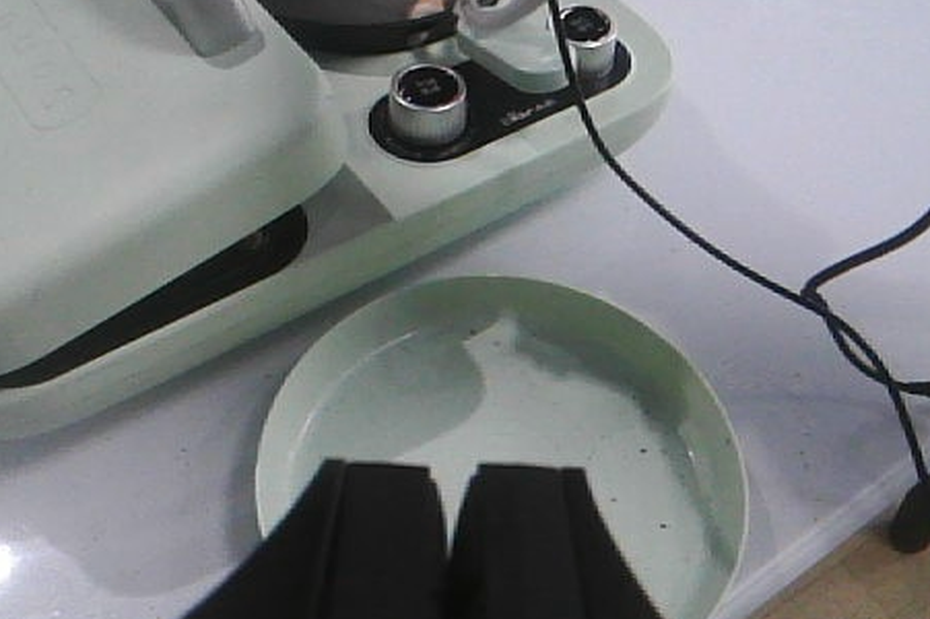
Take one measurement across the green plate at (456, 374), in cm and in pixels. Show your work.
True size ≈ 18.1 cm
Edges: (290, 375), (745, 495)
Size in pixels = √((745 - 290)² + (495 - 375)²) = 471 px
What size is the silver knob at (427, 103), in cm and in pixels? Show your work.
True size ≈ 3.5 cm
Edges: (427, 64), (427, 145)
Size in pixels = 145 - 64 = 81 px
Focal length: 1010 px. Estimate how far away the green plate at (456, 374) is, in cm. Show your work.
Depth = focal length · true size / size in pixels = 1010 · 18.1 / 471 = 38.8 cm
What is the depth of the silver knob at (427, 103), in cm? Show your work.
Depth = focal length · true size / size in pixels = 1010 · 3.5 / 81 = 43.6 cm
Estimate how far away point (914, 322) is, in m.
0.46
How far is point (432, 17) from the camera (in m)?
0.47
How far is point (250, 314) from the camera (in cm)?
38.9
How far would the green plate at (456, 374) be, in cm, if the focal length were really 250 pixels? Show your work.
Depth = focal length · true size / size in pixels = 250 · 18.1 / 471 = 9.6 cm
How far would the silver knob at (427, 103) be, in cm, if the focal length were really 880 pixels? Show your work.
Depth = focal length · true size / size in pixels = 880 · 3.5 / 81 = 38.0 cm
